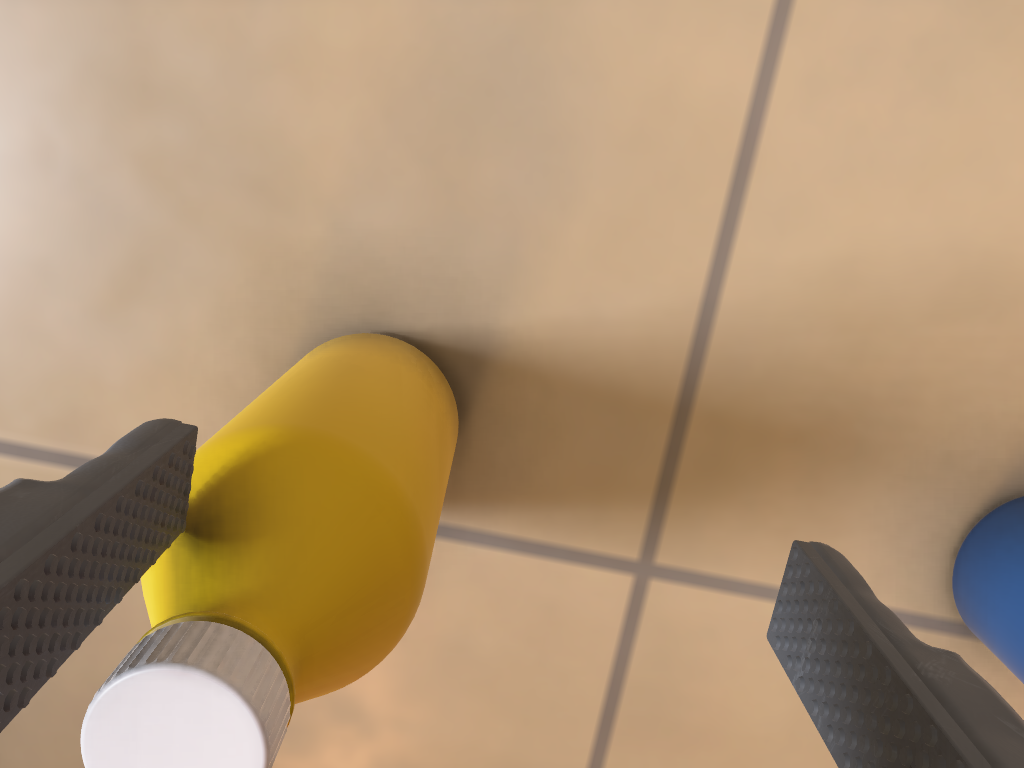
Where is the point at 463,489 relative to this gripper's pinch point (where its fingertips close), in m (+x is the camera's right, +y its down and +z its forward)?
(-0.015, 0.010, 0.174)

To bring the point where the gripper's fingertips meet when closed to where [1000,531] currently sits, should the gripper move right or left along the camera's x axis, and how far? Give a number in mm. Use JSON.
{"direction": "right", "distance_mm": 191}

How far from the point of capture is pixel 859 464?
37.6cm

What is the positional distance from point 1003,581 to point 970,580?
0.070ft

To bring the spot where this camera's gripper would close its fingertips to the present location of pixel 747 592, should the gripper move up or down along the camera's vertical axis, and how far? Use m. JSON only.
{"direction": "down", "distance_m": 0.053}

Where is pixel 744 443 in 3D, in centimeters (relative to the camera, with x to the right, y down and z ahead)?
(9.2, 2.3, 37.5)

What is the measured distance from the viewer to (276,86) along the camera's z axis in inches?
13.63

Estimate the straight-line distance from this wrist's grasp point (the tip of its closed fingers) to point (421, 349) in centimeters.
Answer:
17.0

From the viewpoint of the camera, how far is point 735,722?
0.401 meters

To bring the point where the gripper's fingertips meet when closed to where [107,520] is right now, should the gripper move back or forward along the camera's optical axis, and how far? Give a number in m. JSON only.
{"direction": "back", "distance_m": 0.050}

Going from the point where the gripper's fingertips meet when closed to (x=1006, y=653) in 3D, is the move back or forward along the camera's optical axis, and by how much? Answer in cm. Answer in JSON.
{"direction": "forward", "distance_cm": 13.8}

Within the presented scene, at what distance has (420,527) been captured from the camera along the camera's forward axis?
0.767ft

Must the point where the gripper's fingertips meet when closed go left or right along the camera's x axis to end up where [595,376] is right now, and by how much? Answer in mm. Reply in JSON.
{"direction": "right", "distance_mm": 37}

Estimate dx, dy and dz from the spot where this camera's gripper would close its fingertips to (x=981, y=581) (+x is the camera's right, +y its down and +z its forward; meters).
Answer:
(0.182, 0.042, 0.153)

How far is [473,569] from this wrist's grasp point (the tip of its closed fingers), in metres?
0.186

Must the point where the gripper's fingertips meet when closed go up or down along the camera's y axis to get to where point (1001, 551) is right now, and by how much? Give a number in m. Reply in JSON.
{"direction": "down", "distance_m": 0.030}

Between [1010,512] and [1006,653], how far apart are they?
0.055 meters

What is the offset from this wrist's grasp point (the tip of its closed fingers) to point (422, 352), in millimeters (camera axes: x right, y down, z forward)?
(-29, -44, 157)

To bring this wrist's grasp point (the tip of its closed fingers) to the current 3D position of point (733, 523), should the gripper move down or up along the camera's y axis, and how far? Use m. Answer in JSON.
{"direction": "down", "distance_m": 0.024}

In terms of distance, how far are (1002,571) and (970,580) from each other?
2.0 centimetres
